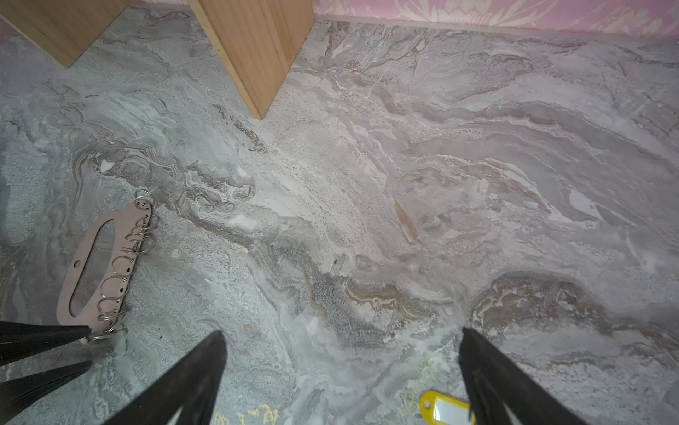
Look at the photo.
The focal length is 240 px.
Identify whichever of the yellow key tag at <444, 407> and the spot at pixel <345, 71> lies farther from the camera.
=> The spot at pixel <345, 71>
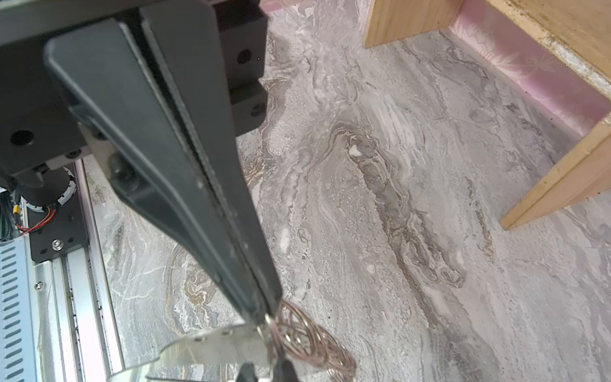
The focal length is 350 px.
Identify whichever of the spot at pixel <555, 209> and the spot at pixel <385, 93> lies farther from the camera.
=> The spot at pixel <385, 93>
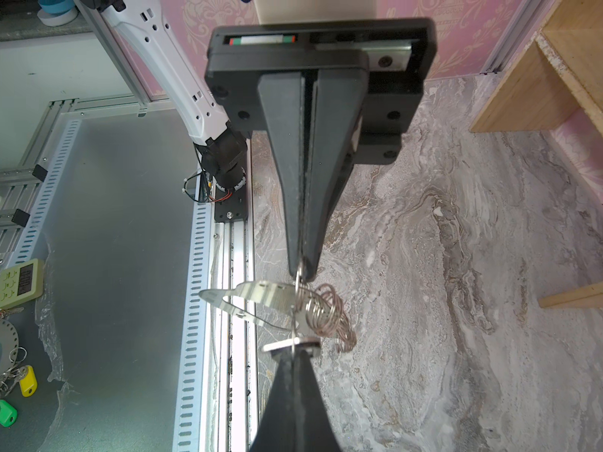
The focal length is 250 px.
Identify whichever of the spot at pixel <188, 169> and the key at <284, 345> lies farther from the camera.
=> The spot at pixel <188, 169>
